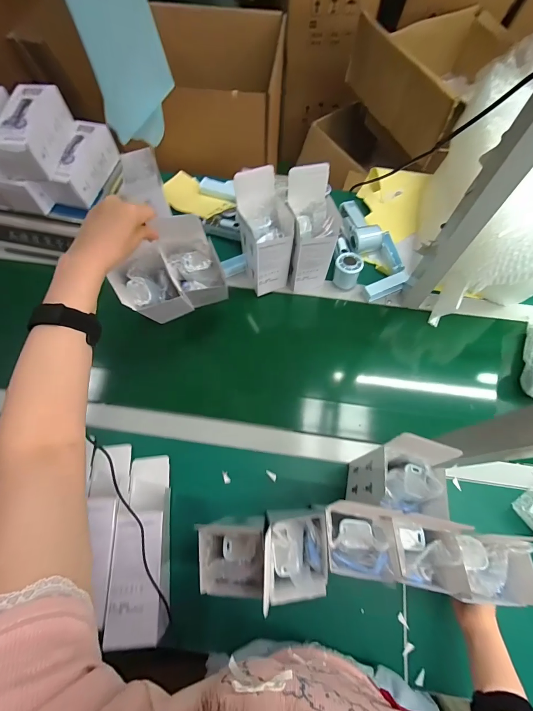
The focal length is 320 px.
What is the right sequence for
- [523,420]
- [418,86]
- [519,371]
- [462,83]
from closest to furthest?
[523,420] → [519,371] → [418,86] → [462,83]

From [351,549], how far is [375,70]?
1.419 meters

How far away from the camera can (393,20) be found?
135.0 centimetres

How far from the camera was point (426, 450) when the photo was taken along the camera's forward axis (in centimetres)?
38.2

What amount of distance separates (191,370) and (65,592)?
1.966ft

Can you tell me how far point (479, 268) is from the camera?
552 mm

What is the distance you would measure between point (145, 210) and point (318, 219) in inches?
12.31

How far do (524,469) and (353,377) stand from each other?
0.644 meters

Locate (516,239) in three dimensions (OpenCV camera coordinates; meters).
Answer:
(0.381, -0.177, 0.490)

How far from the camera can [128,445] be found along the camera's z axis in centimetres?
58.7

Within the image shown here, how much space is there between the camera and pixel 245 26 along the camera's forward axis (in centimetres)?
87.1

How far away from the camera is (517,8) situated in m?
1.199

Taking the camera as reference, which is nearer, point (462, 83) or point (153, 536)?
point (153, 536)

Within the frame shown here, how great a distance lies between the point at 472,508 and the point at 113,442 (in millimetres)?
700

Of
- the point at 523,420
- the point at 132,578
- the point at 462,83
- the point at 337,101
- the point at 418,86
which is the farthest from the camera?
the point at 337,101

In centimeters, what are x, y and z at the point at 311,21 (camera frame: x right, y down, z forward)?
(18.9, -141.5, 136.3)

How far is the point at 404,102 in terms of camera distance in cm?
103.9

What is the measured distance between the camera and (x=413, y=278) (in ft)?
2.203

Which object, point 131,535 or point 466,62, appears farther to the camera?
point 466,62

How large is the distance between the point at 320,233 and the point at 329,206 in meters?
0.051

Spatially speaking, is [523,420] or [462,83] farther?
[462,83]

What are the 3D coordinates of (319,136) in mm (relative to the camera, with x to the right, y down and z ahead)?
(219, -916, 1344)

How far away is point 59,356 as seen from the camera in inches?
12.24
